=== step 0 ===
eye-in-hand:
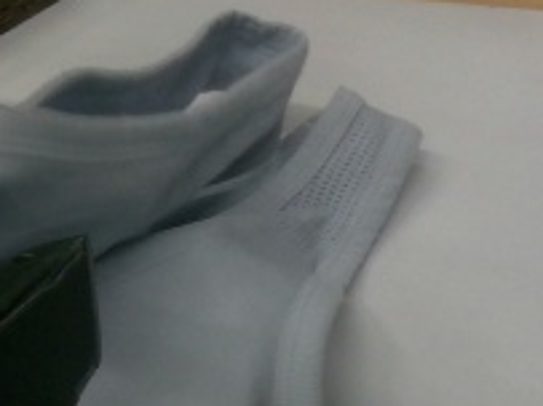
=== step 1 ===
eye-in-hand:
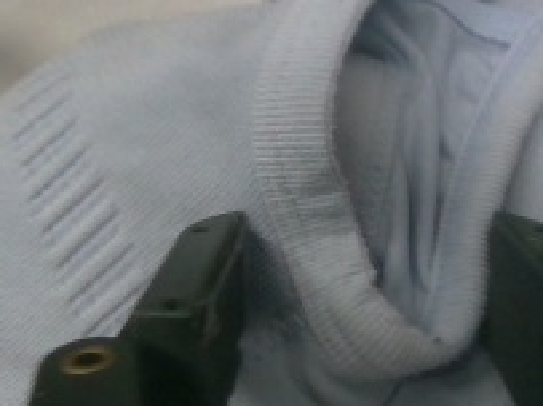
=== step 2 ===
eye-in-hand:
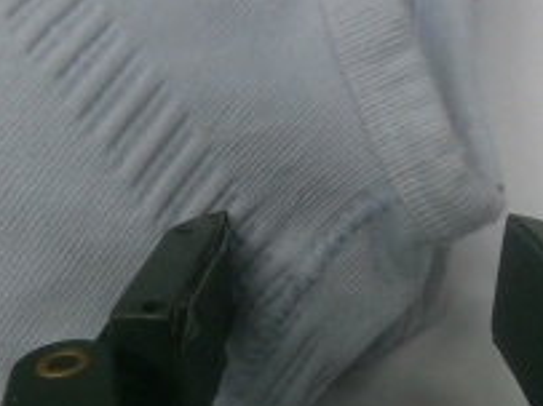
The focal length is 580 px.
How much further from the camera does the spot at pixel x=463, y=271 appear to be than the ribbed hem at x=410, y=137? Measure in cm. About 2.8 centimetres.
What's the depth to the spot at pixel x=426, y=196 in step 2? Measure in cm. About 12.3 centimetres.
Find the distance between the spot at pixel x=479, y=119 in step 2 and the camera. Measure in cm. About 14.5 centimetres.
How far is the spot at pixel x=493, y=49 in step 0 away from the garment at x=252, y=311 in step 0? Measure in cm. About 25.1 centimetres.
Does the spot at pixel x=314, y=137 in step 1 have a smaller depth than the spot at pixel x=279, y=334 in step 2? Yep.
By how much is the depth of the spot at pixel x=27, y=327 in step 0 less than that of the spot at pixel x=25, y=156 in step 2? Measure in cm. 4.8 centimetres.
